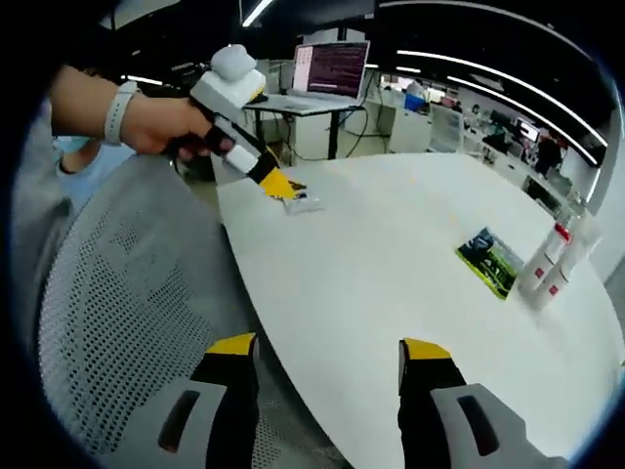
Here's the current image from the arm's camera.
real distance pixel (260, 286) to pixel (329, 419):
15.5 centimetres
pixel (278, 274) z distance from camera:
23.4 centimetres
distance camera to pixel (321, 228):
29.8 centimetres
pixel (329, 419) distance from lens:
12.6 centimetres
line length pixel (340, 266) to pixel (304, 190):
18.7 centimetres
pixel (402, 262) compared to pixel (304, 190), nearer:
pixel (402, 262)
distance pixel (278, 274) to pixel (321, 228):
9.9 centimetres
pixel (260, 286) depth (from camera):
21.9 centimetres
